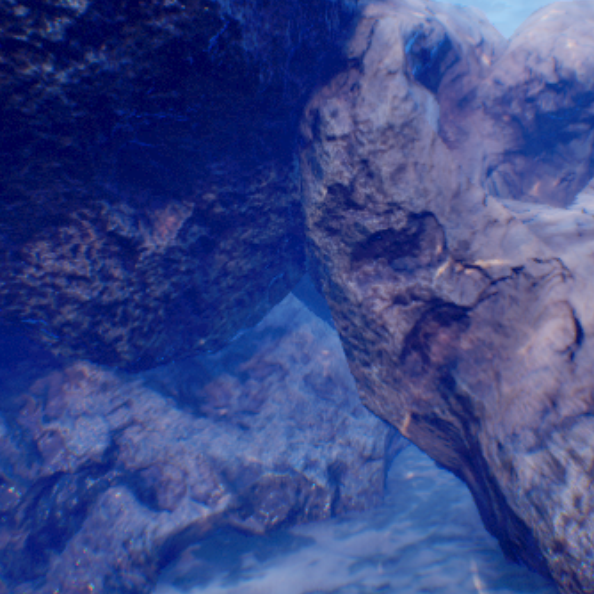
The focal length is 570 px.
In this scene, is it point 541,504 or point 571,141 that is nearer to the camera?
point 541,504

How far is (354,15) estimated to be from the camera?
500cm

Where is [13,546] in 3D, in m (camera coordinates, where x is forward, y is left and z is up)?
(5.96, 2.70, -2.33)

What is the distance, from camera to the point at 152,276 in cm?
522

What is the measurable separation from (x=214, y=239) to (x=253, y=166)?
817mm

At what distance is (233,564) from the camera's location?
570cm

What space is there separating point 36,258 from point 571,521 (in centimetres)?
448

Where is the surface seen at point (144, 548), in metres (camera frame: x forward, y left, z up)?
(5.76, 1.41, -2.30)

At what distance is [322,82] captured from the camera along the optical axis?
5.17 metres

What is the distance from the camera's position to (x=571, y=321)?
4457mm

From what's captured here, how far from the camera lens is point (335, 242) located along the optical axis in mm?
5349

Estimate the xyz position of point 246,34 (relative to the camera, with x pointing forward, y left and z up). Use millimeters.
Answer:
(4017, 377, 1956)

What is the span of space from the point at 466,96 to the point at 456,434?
12.2 ft

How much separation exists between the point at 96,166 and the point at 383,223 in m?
2.47

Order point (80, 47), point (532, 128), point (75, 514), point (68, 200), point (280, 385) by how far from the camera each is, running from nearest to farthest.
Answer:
point (80, 47)
point (68, 200)
point (75, 514)
point (532, 128)
point (280, 385)

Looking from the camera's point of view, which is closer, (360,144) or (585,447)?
(585,447)

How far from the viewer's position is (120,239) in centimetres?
492

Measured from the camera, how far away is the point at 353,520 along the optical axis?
6.18 m

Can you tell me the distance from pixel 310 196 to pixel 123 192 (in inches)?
65.2

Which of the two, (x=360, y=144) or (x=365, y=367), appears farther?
(x=365, y=367)

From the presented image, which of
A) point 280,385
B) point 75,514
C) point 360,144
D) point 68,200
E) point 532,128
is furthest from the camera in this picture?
point 280,385

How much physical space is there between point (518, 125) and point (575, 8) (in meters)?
1.62

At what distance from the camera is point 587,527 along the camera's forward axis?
4.03m
